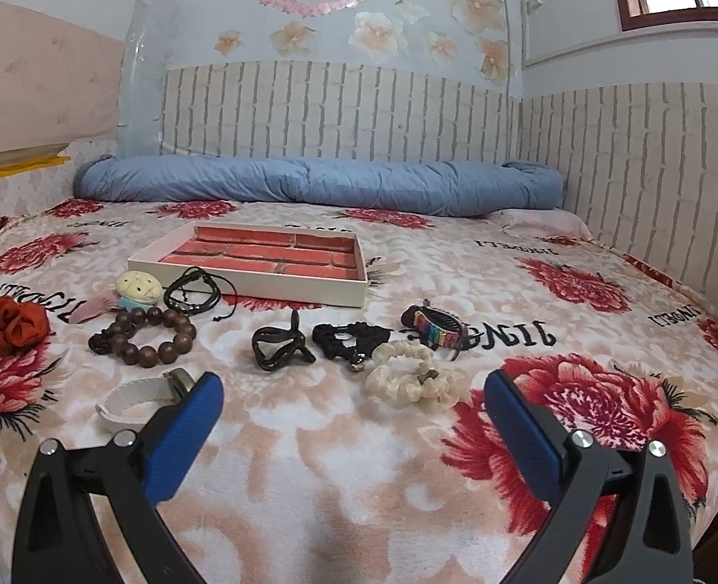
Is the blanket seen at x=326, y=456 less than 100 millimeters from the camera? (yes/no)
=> No.
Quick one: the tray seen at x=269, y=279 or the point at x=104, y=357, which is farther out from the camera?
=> The tray seen at x=269, y=279.
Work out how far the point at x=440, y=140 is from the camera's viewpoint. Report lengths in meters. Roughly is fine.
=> 1.37 meters.
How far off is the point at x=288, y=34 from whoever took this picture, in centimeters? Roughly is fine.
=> 108 centimeters.
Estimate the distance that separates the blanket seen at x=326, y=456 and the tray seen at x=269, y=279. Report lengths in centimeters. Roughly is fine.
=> 24 centimeters.
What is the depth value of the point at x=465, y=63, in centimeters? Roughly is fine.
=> 120 centimeters.
